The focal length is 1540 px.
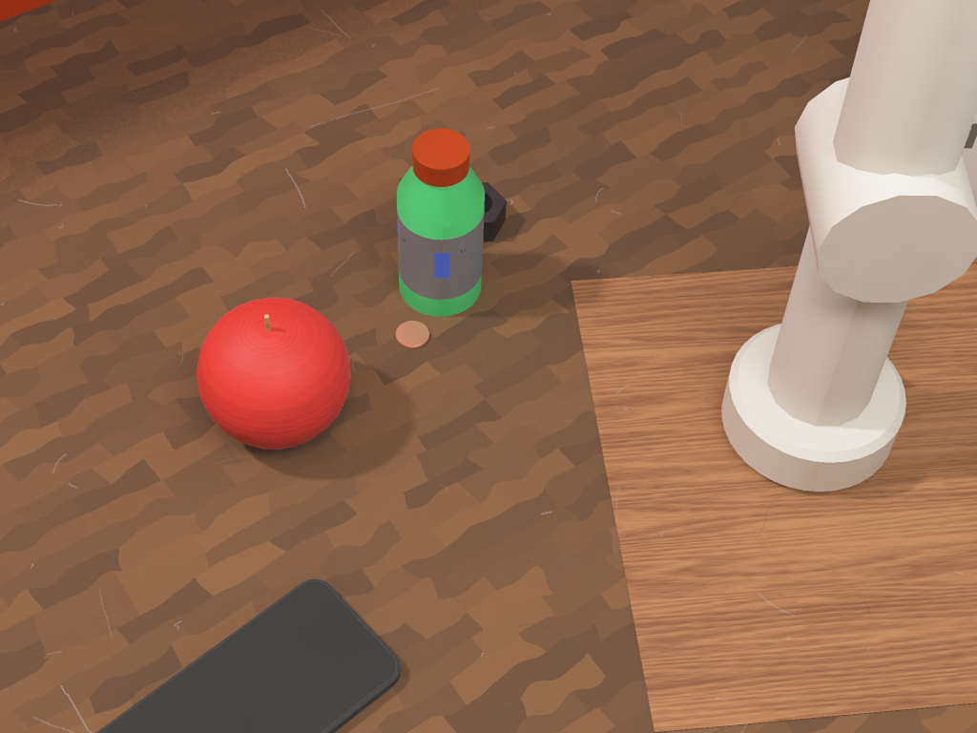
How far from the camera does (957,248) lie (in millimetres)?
663

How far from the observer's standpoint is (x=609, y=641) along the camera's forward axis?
74.9 centimetres

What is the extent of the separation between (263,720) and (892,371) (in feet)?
1.207

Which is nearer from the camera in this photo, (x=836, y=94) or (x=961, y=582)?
(x=836, y=94)

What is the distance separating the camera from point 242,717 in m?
0.711

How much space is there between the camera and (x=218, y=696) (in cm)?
71.7

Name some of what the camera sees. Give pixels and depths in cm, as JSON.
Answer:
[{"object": "coin", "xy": [412, 334], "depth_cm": 85.9}]

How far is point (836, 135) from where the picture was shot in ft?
2.189

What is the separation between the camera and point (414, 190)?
80.8 cm

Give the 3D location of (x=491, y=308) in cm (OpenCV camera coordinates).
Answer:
(0.2, -3.3, 87.5)

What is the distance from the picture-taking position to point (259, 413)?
763 millimetres

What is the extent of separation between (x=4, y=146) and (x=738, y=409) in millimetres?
476

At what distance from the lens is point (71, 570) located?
765mm

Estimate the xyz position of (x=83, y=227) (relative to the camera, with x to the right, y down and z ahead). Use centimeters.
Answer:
(-23.7, -8.1, 90.4)

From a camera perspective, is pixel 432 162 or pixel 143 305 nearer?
pixel 432 162

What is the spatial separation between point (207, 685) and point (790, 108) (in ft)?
1.712

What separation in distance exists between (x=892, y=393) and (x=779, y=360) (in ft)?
0.227

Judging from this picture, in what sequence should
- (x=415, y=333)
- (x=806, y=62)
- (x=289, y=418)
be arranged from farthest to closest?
1. (x=806, y=62)
2. (x=415, y=333)
3. (x=289, y=418)
